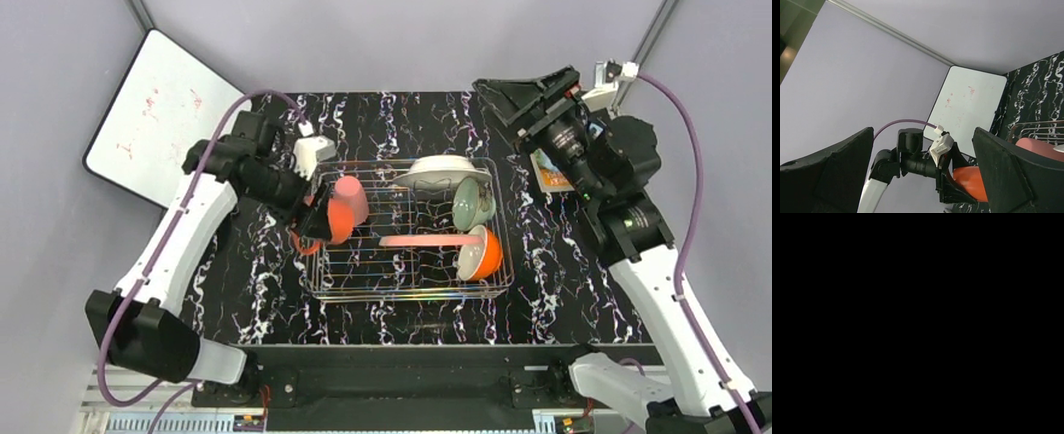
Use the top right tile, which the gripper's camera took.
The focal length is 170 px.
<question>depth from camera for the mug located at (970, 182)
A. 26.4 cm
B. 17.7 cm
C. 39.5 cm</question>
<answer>C</answer>
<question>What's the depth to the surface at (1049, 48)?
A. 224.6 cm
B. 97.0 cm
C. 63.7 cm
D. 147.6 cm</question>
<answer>C</answer>
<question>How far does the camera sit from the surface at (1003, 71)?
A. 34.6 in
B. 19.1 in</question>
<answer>A</answer>
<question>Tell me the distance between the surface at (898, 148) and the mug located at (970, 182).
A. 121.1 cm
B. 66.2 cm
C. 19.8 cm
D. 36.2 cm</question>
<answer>C</answer>
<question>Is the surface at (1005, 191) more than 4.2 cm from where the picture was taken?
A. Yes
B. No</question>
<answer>A</answer>
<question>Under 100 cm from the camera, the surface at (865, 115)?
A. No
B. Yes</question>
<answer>B</answer>
